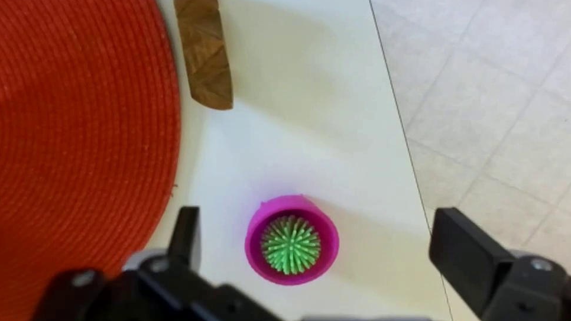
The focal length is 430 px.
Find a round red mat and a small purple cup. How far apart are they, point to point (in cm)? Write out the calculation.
Round red mat: at (4, 106), depth ≈ 27.9 cm
Small purple cup: at (292, 203), depth ≈ 28.1 cm
Gap across the image ≈ 19.6 cm
Depth gap = 28.1 - 27.9 = 0.2 cm
Total distance = √(gap across the image² + depth gap²) = √(19.6² + 0.2²) = 19.6 cm
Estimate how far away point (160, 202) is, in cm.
30.6
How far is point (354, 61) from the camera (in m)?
0.27
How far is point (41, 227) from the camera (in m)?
0.31
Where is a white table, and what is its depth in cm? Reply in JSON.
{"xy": [305, 148], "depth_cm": 29.5}
